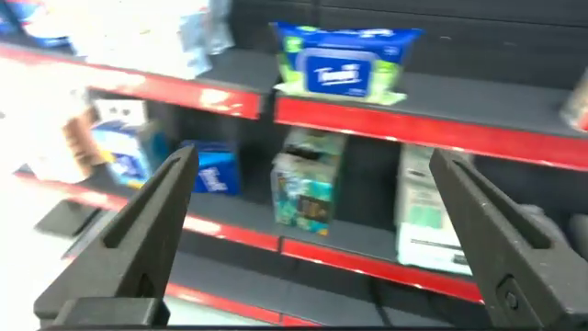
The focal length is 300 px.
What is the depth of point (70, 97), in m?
0.915
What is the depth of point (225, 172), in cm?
84.1
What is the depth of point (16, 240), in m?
1.864
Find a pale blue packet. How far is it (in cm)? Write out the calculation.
Pixel: (340, 64)
Edge pixels: (278, 60), (401, 66)
Size in pixels = sqrt((401 - 278)^2 + (66 - 60)^2) = 123 px
Physical size: about 18.0 cm
Depth = focal length * physical size / size in pixels = 300 * 18.0 / 123 = 43.9 cm
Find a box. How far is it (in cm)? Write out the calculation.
Pixel: (307, 162)
Edge pixels: (271, 174), (336, 185)
Size in pixels = sqrt((336 - 271)^2 + (185 - 174)^2) = 66 px
Physical size: about 14.8 cm
Depth = focal length * physical size / size in pixels = 300 * 14.8 / 66 = 67.3 cm
